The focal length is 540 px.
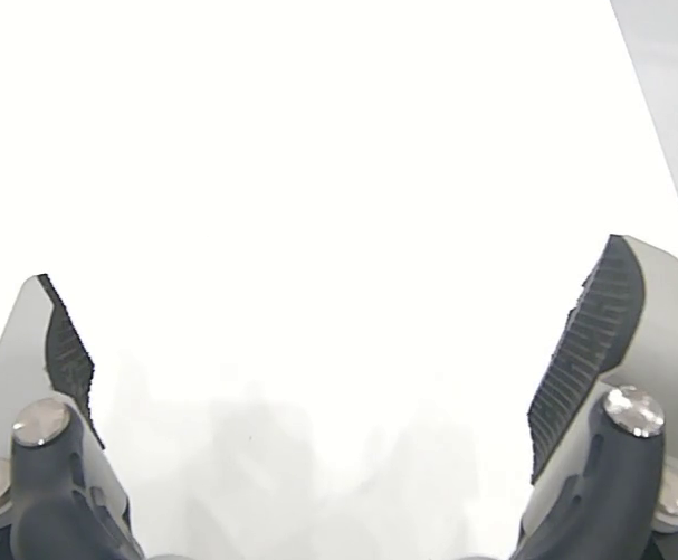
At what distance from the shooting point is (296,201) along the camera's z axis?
248 millimetres

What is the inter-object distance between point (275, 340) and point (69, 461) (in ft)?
0.45

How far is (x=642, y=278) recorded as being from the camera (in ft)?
0.29

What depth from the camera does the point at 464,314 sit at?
0.23 meters

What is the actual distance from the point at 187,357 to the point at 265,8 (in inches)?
8.35

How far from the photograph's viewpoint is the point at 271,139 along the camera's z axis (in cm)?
26.3

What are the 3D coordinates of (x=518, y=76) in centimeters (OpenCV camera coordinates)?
(10.5, -11.6, 30.6)

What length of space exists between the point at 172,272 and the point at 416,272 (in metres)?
0.10

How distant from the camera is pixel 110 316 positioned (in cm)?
21.4

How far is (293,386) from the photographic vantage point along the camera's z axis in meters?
0.21

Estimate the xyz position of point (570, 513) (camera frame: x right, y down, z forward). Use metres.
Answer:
(0.029, 0.030, 0.071)

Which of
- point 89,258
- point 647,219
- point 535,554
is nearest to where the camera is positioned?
point 535,554

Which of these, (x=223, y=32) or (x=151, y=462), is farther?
(x=223, y=32)

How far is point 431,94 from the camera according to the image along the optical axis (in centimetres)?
29.0

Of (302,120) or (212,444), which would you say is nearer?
(212,444)

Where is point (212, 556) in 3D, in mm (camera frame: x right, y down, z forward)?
(-41, 88, 184)

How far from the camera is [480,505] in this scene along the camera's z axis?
7.85 inches

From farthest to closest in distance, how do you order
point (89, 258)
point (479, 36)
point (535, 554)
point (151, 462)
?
point (479, 36)
point (89, 258)
point (151, 462)
point (535, 554)

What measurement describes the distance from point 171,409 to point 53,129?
0.479 feet

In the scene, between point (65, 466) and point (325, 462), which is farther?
point (325, 462)

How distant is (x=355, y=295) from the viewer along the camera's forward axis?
230 millimetres

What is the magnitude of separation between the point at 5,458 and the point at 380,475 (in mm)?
139

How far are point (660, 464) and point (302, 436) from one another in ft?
0.47
